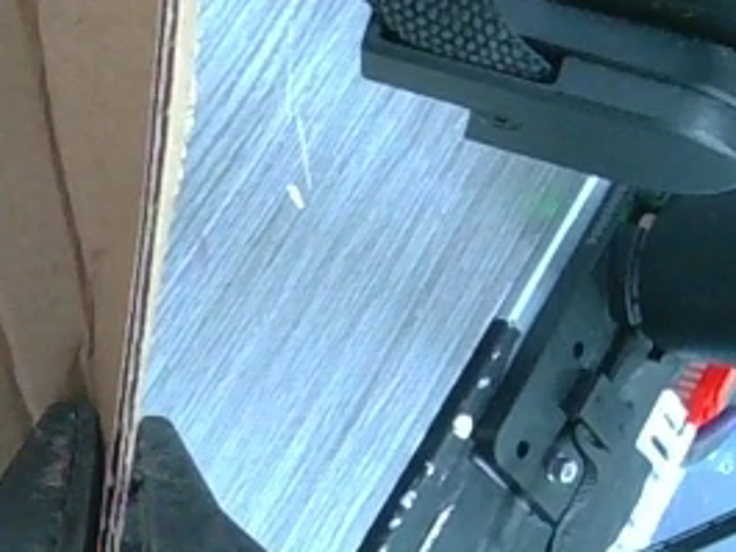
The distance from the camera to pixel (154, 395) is 0.321 meters.
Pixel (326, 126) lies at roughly 0.350 meters from the camera.
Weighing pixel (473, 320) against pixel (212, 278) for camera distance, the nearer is pixel (212, 278).
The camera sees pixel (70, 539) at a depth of 0.094 meters.
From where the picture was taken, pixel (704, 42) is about 0.155 meters away.
